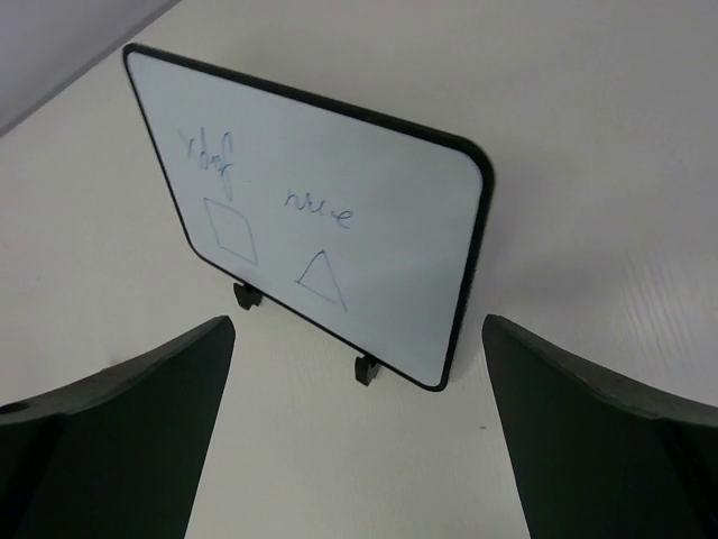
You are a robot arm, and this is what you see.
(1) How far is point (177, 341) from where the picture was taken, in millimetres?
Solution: around 113 millimetres
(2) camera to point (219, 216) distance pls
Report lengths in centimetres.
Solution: around 38.6 centimetres
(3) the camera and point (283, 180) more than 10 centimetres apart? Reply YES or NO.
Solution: YES
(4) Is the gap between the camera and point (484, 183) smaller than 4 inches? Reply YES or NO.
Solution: NO
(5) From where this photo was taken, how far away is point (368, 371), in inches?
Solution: around 14.6 inches
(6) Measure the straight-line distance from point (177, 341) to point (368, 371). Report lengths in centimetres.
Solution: around 27.0 centimetres
